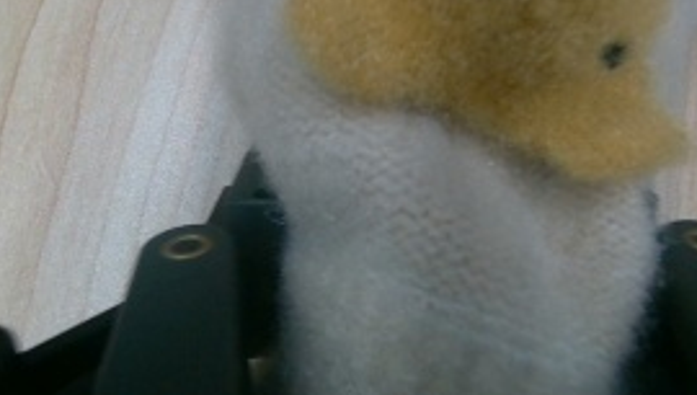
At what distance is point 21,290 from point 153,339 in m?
0.063

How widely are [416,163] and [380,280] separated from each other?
0.014 meters

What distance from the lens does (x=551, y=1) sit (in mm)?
58

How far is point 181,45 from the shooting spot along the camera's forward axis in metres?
0.121

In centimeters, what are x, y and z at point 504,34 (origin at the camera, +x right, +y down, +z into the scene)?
(1.7, -1.8, 6.0)

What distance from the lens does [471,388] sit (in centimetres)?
6.4

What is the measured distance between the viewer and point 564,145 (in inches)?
2.48

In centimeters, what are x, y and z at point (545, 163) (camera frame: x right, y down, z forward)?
(2.3, -0.4, 6.4)

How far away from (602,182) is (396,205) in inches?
0.97

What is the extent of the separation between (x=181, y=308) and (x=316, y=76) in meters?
0.031

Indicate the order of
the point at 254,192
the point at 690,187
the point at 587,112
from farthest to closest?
the point at 690,187
the point at 254,192
the point at 587,112

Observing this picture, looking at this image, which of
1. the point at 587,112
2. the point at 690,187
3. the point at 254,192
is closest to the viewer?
the point at 587,112

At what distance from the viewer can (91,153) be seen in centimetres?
11.6

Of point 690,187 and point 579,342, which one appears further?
point 690,187

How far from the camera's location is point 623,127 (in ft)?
0.205

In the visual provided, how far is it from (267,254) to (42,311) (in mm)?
56

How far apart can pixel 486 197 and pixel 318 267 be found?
2.3 centimetres

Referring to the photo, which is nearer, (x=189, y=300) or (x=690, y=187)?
(x=189, y=300)

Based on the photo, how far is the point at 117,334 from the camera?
0.205 ft

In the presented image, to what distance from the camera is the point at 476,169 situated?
0.209 ft

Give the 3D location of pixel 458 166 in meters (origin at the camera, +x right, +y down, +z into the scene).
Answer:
(0.013, -0.004, 0.063)

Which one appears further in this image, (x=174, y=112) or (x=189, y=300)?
(x=174, y=112)

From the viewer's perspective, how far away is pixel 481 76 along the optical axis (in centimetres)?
6.3
